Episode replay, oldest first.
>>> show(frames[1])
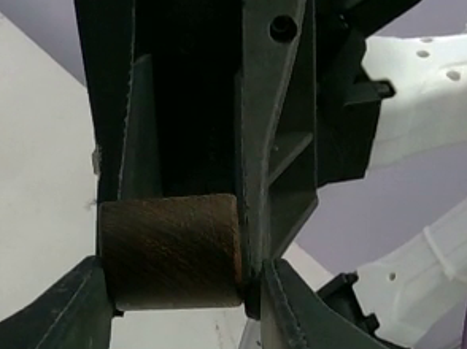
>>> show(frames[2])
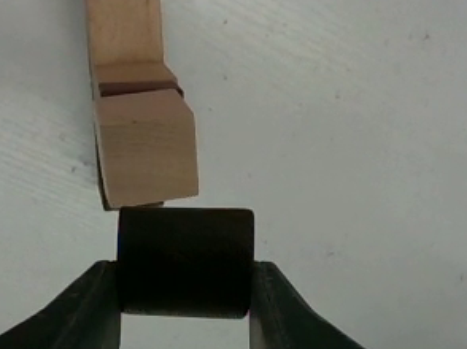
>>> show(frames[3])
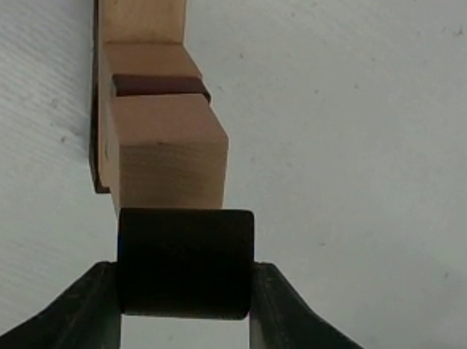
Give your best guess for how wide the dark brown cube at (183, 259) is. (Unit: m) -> 0.032 metres
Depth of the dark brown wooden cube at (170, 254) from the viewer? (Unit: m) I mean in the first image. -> 0.150 metres
